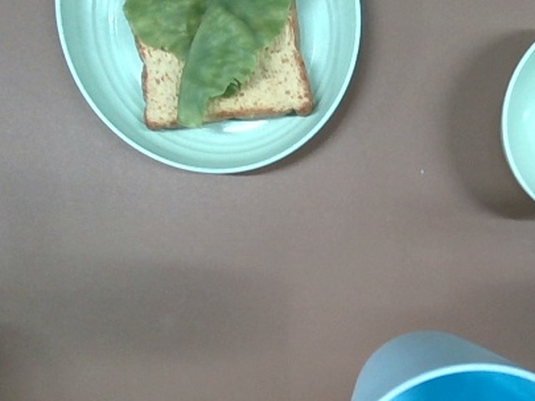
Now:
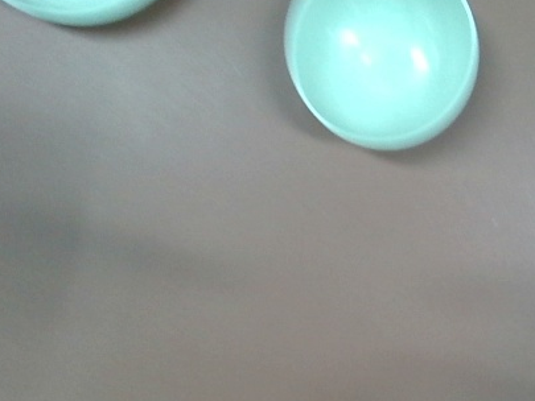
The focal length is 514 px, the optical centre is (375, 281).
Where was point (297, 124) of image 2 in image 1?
[492, 211]
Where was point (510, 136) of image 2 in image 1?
out of view
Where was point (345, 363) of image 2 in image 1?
out of view
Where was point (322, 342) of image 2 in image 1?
out of view
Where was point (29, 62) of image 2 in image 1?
[202, 218]
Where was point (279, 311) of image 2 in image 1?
out of view
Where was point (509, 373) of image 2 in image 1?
out of view
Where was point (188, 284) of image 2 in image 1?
out of view
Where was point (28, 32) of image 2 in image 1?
[195, 188]
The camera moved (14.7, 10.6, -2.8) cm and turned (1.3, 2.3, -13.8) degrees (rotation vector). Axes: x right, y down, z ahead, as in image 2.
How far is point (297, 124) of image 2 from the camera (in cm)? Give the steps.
In image 1: (492, 211)
Lens distortion: small
Corrected for the turn = (492, 211) rotated by (-1.3, -2.3, 13.8) degrees = (482, 250)
Disparity in x = 482 − 297 = 185 px
Pixels from centre = 482 − 375 = 107 px
Depth = (focal length × move right − pixels from centre × move ahead) ÷ disparity = (514 × 14.7 − 107 × (-2.8)) ÷ 185 = (7555.8 − (-299.6)) ÷ 185 = 7855.4 ÷ 185 = 42.5 cm
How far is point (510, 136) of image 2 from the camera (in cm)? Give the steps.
In image 1: out of view, so can't triangulate
Depth by eye ≈ 42.8 cm
